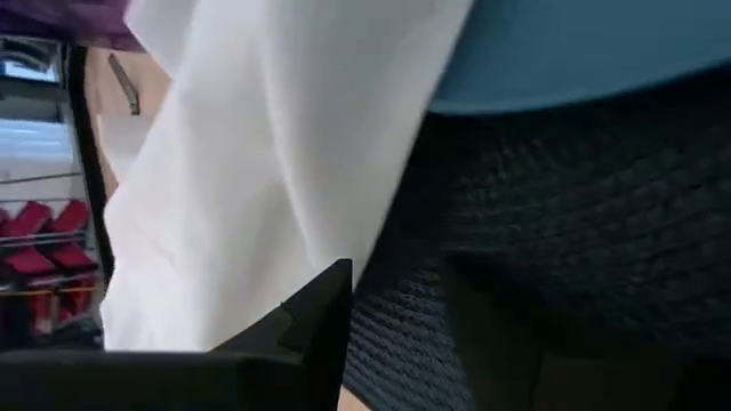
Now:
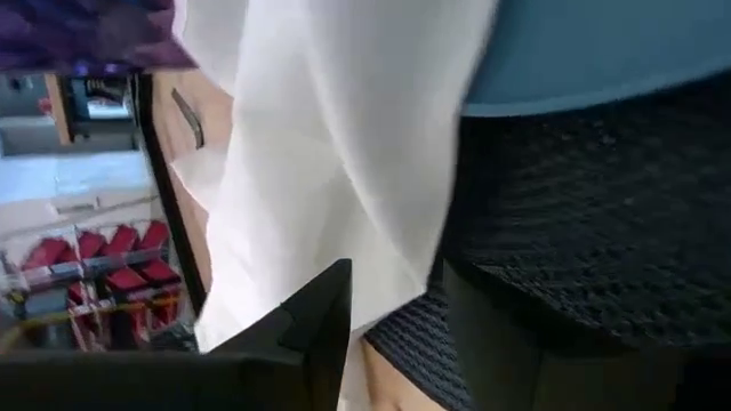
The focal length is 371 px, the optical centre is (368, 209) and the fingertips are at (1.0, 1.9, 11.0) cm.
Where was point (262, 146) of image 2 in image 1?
[201, 133]
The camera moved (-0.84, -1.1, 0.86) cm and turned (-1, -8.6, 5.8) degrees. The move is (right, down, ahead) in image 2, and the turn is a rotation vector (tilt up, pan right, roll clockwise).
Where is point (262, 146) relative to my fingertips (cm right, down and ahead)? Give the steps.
Match in image 1: (201, 133)
Lens distortion: small
Without the rotation = (201, 133) rotated by (1, 8.6, -5.8) degrees = (257, 144)
Shift in x = 257 - 262 = -5 px, too small to triangulate
Estimated depth: about 16.5 cm
Right of the camera = (x - centre x) * depth / focal length = (262 - 368) * 16.5 / 371 = -4.7 cm
Down from the camera = (y - centre y) * depth / focal length = (146 - 209) * 16.5 / 371 = -2.8 cm
Offset = (right, down, depth) - fingertips = (-4.7, -2.8, 16.5) - (1.0, 1.9, 11.0) = (-5.7, -4.7, 5.5) cm
Between the fingers? no
